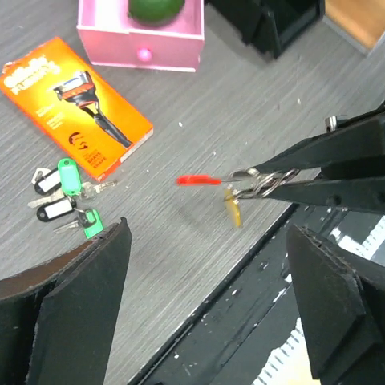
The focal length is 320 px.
How much more must the gripper move forward for its fingers to be level with the orange razor box at pixel 73,104? Answer: 257 millimetres
What lateral correction lines the TCP up with the orange razor box at pixel 73,104? Answer: 176 millimetres to the left
